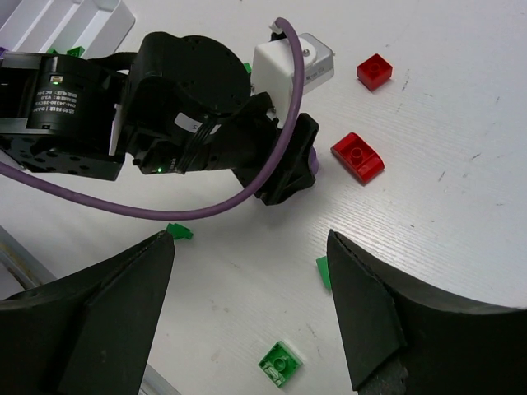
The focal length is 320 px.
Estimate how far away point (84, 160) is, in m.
0.226
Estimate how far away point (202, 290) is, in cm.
40.0
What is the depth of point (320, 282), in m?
0.367
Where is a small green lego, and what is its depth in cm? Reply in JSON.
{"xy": [281, 364], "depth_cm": 33.5}
